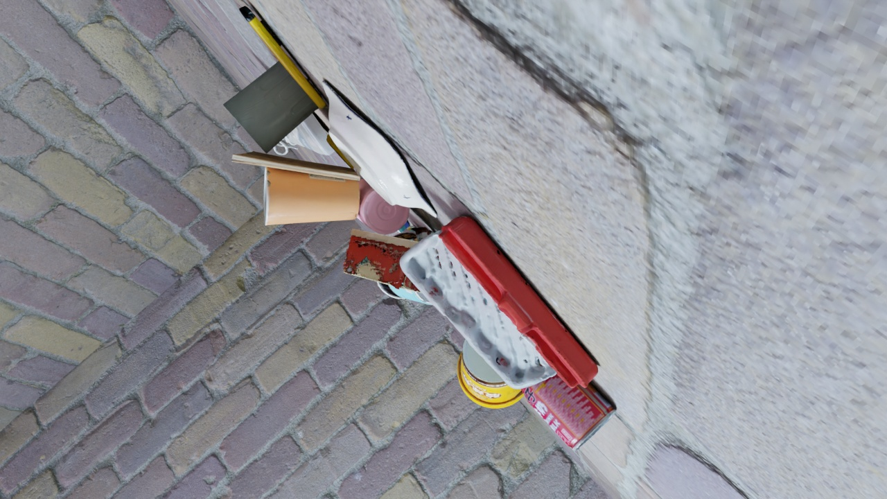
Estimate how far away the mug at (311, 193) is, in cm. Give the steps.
Edge pixels: (264, 196), (359, 196)
True span ≈ 12.8 cm
Span in pixels = 359 - 264 = 95 px
Focal length ≈ 640 px
Distance from the camera = focal length * true span / span in pixels = 640 * 12.8 / 95 = 86.2 cm
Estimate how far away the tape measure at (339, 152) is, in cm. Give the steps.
Edge pixels: (326, 136), (355, 170)
True span ≈ 6.2 cm
Span in pixels = sqrt((355 - 326)^2 + (170 - 136)^2) = 45 px
Distance from the camera = focal length * true span / span in pixels = 640 * 6.2 / 45 = 88.2 cm
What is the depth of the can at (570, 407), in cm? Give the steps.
Edge pixels: (527, 388), (580, 446)
True span ≈ 8.9 cm
Span in pixels = sqrt((580 - 527)^2 + (446 - 388)^2) = 79 px
Distance from the camera = focal length * true span / span in pixels = 640 * 8.9 / 79 = 72.1 cm
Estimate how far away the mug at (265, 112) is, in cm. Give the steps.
Edge pixels: (244, 129), (297, 82)
True span ≈ 9.7 cm
Span in pixels = sqrt((297 - 244)^2 + (129 - 82)^2) = 71 px
Distance from the camera = focal length * true span / span in pixels = 640 * 9.7 / 71 = 87.4 cm
